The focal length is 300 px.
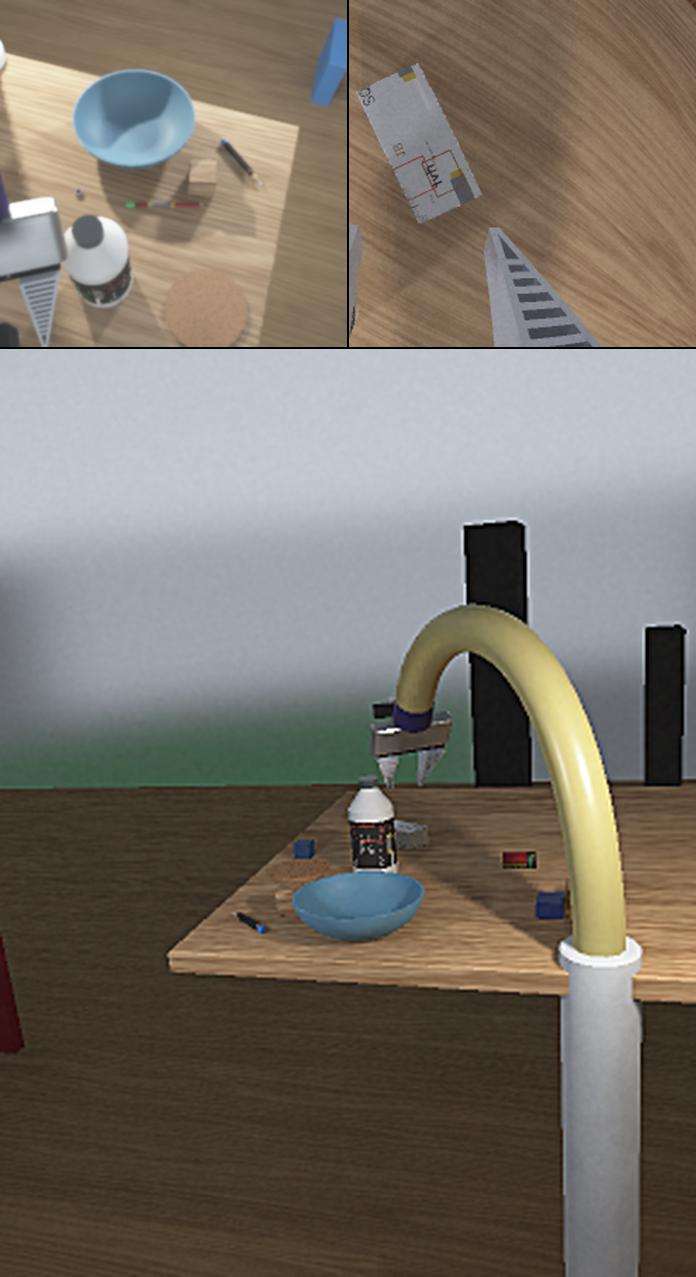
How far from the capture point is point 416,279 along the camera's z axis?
0.678 ft

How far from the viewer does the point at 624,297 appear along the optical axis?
27.9cm

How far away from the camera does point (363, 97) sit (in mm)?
167

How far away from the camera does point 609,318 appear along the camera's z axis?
10.77 inches

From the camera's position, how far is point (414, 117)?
0.18 metres

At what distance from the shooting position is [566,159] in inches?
9.86

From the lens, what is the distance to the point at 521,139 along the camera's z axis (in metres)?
0.24

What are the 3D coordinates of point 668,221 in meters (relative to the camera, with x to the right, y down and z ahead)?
(0.163, 0.046, 0.298)

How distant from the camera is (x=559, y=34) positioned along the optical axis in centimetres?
25.2

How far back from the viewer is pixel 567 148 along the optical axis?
0.25 metres
